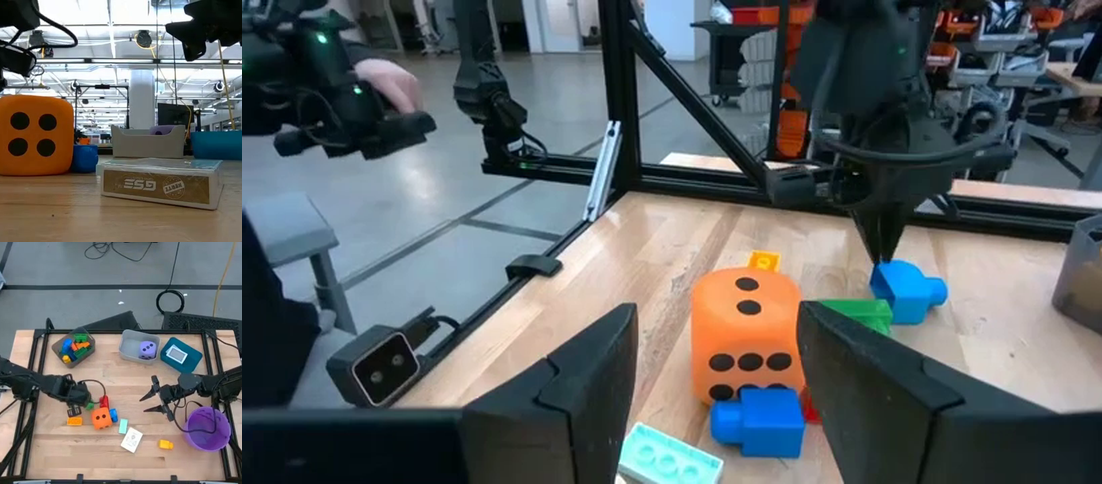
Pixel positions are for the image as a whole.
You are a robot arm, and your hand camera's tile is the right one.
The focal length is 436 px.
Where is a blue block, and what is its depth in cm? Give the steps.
Position in the image: (907, 288)
Endpoints: (886, 262), (926, 311)
Apparent size = √((926 - 886)² + (311 - 262)²) = 63 px
Real size ≈ 5.4 cm
Distance from the camera = focal length · real size / apparent size = 436 · 5.4 / 63 = 37.4 cm
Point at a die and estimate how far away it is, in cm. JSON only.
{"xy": [746, 329], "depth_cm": 28.1}
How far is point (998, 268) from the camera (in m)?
0.466
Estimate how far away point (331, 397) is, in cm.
59.0
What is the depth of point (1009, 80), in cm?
164.2
